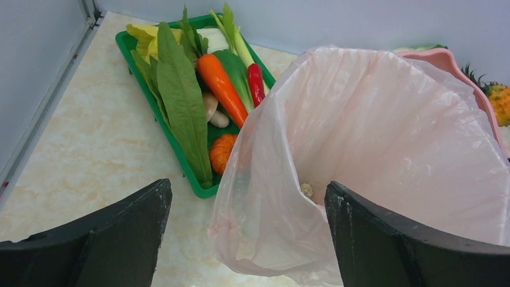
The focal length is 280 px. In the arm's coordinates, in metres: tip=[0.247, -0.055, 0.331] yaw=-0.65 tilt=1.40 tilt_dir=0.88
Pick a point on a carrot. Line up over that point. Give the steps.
Carrot: pixel (212, 71)
Spot straight below the gripper: (211, 249)
Gap right in the image ≈ -0.014 m
Gap up in the image ≈ 0.302 m
Image right, in the arm's axes = (cos(yaw), sin(yaw)) = (cos(-0.65), sin(-0.65)) = (0.796, -0.605)
Image up, in the arm's axes = (-sin(yaw), cos(yaw)) = (0.605, 0.796)
Move = gap right × image right + gap up × image up = -0.014 × (0.796, -0.605) + 0.302 × (0.605, 0.796) = (0.172, 0.249) m
Goal = tip + move = (0.247, -0.055) + (0.172, 0.249) = (0.419, 0.194) m
Length of the move = √(0.172² + 0.249²) = 0.303 m
Already lined up (within 0.02 m)? 0.303 ≥ 0.02, so no
